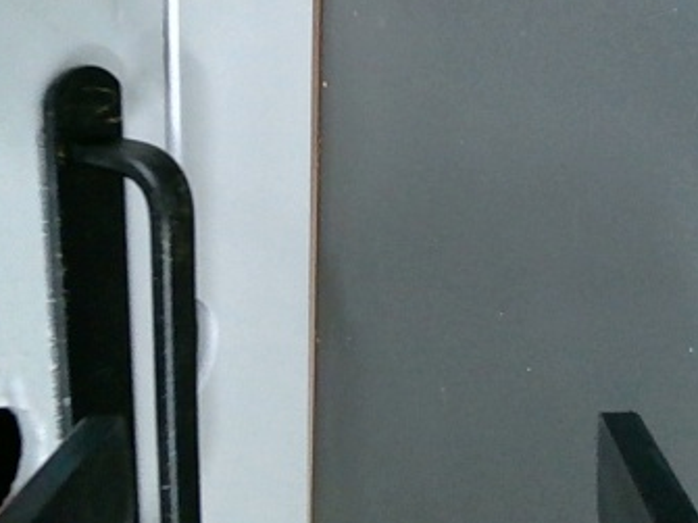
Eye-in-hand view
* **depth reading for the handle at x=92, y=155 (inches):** 8.7
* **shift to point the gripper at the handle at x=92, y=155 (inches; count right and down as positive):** (-3.1, -2.3)
